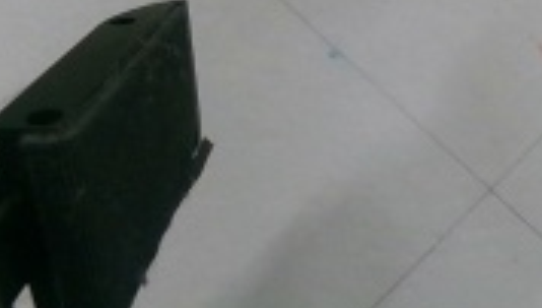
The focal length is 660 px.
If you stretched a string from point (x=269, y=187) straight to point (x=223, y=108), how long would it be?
2.3 cm
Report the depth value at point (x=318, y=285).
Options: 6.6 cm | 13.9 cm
13.9 cm
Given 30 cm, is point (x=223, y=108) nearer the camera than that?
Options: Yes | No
Yes
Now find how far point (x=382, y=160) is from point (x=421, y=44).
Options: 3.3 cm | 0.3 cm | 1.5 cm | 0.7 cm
3.3 cm
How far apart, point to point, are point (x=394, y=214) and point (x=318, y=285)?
2.2 cm
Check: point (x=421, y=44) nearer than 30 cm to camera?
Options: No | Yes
Yes
